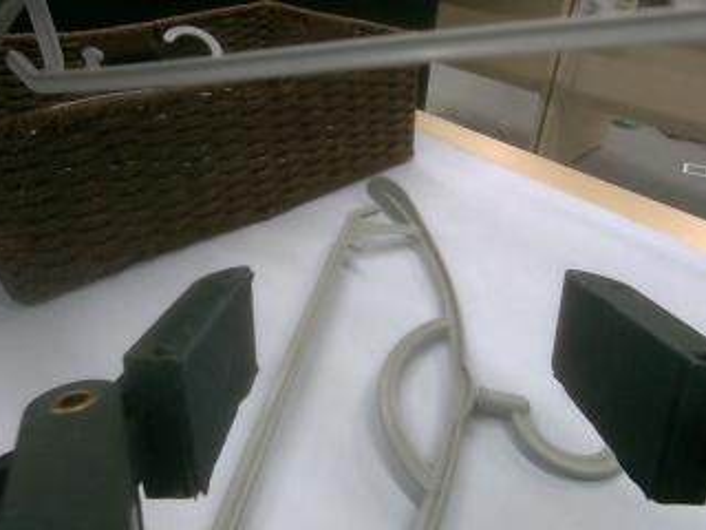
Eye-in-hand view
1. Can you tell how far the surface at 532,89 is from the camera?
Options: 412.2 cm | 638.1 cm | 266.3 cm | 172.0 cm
172.0 cm
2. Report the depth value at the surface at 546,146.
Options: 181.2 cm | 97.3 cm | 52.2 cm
181.2 cm
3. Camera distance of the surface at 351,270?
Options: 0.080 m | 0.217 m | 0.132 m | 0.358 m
0.358 m
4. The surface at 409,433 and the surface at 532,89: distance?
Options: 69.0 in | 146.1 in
69.0 in
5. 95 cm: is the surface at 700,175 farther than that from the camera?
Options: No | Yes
Yes
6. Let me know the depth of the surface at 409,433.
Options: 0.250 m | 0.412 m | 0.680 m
0.250 m
